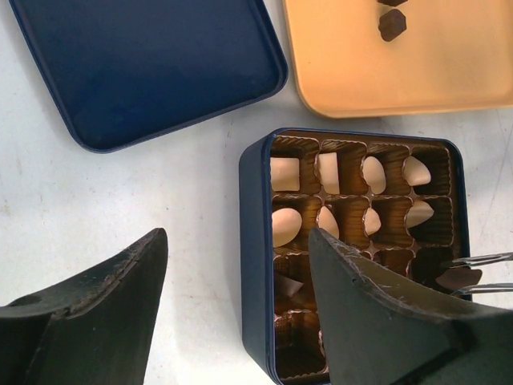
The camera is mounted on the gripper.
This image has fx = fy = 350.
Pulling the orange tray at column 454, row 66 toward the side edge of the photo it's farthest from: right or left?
left
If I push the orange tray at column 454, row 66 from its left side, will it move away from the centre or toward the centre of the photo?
away from the centre
